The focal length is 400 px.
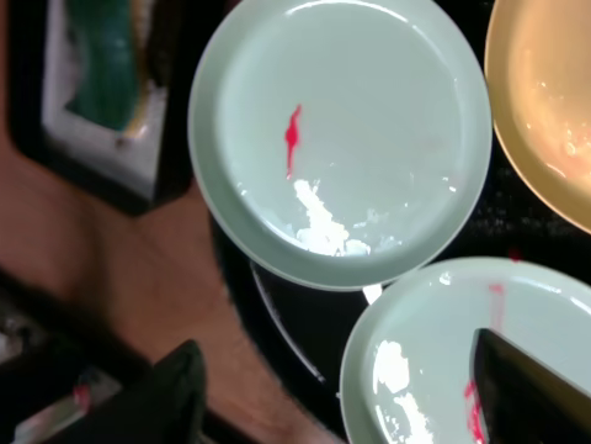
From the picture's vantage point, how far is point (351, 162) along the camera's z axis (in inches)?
9.95

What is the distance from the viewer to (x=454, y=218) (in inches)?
8.73

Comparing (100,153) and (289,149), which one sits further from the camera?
(100,153)

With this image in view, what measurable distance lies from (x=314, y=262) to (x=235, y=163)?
8.8 centimetres

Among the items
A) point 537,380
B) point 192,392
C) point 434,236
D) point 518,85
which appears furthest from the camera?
point 434,236

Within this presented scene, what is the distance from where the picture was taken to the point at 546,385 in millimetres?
64

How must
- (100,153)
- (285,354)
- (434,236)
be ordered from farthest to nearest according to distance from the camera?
(100,153)
(285,354)
(434,236)

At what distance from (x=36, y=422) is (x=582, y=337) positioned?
0.48m

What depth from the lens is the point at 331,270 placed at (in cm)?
26.7

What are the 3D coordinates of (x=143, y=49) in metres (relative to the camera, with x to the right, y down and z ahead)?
(-0.114, -0.130, 0.309)

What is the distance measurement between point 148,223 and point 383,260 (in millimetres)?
225

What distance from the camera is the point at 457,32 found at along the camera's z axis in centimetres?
18.5

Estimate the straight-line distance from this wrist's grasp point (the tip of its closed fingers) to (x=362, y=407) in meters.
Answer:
0.20

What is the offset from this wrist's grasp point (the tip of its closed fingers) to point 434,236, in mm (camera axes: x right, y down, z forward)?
(76, -26, 139)

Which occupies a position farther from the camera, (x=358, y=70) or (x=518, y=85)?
(x=358, y=70)

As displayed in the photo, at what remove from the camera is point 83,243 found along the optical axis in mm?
429

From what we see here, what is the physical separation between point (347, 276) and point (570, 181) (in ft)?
0.45

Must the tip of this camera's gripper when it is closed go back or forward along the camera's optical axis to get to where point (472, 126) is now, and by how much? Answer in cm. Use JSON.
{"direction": "forward", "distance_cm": 11.0}

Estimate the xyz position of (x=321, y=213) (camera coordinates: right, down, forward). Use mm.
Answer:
(19, -5, 271)

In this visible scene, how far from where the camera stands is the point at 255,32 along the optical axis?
24.2 centimetres

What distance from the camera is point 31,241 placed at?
0.48 meters

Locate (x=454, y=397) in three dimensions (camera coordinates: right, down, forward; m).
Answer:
(0.103, 0.113, 0.248)

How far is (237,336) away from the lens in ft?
1.14

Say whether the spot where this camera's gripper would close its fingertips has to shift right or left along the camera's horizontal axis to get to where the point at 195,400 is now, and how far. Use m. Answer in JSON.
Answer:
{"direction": "left", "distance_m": 0.031}

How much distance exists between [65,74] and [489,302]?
0.39 metres

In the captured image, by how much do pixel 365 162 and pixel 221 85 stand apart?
0.10 metres

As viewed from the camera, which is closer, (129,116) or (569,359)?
(569,359)
